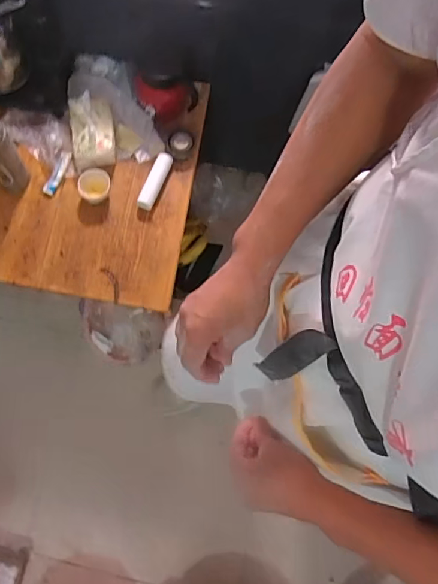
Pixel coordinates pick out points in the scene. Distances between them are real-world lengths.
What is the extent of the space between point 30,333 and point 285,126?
41.25 inches

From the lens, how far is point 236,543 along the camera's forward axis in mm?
1439

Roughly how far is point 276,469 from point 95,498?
41.01 inches

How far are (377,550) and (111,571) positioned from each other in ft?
3.766

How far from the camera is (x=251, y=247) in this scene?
1.557 feet

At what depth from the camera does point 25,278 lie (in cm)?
95.6

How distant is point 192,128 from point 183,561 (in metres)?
1.227

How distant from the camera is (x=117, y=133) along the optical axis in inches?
41.40

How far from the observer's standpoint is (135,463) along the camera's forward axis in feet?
4.642

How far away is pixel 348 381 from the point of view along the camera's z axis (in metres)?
0.421

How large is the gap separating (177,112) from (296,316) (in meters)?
0.780

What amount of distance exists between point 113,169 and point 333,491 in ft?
2.748

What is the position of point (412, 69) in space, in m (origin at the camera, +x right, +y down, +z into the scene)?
(0.157, -0.187, 0.381)

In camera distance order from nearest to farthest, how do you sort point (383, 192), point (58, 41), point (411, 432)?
point (411, 432) → point (383, 192) → point (58, 41)

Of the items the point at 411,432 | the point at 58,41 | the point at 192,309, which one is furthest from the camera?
the point at 58,41

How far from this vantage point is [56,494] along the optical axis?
53.72 inches

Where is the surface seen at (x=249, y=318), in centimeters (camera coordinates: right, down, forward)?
(2.7, 2.5, 48.5)

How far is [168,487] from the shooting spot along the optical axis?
1.426m

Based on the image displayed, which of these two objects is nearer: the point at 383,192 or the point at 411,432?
the point at 411,432

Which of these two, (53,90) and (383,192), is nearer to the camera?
(383,192)

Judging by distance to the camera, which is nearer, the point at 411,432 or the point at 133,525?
the point at 411,432

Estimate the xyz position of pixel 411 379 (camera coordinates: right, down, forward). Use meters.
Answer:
(0.110, 0.049, 0.295)

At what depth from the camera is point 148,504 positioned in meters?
1.408
